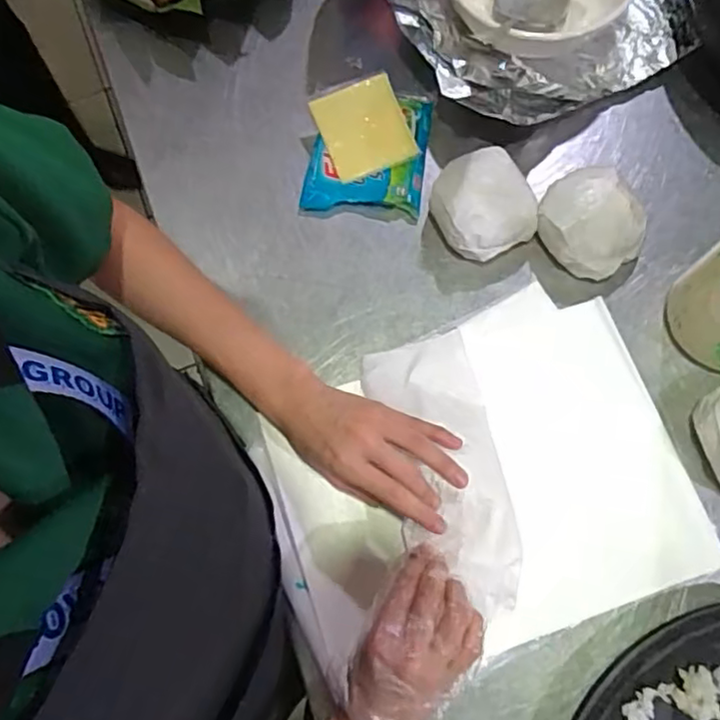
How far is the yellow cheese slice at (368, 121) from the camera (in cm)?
56.4
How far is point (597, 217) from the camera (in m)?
0.494
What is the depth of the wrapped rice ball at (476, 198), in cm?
53.3
